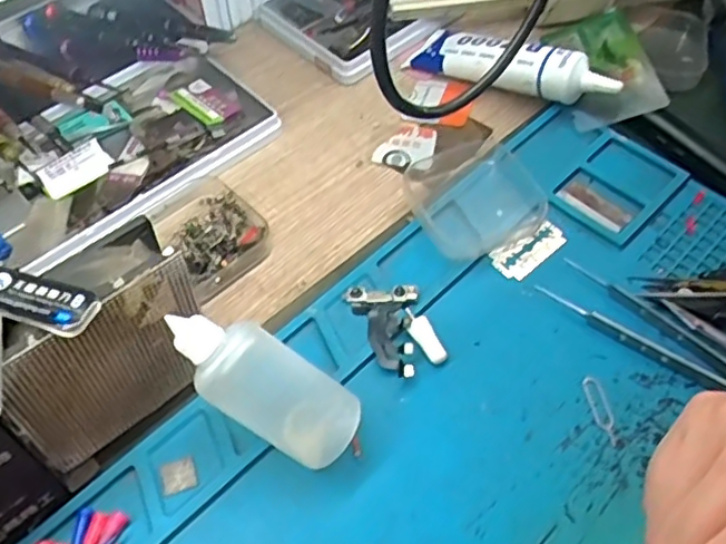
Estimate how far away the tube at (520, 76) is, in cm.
43.8
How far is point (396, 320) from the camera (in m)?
0.328
